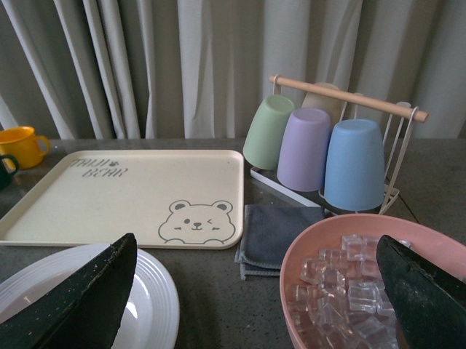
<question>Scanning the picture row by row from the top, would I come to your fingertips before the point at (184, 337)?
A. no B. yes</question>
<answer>B. yes</answer>
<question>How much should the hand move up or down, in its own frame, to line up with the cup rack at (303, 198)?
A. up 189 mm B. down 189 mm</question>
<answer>B. down 189 mm</answer>
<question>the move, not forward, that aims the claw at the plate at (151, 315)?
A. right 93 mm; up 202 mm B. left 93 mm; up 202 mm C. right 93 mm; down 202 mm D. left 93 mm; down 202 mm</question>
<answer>D. left 93 mm; down 202 mm</answer>
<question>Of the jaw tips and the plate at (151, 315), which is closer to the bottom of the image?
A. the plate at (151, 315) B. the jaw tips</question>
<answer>A. the plate at (151, 315)</answer>
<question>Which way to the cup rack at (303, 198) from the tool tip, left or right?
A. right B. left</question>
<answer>A. right</answer>
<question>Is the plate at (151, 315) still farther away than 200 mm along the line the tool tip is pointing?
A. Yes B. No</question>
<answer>B. No</answer>
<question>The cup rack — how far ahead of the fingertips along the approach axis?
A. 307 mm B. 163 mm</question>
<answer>A. 307 mm</answer>
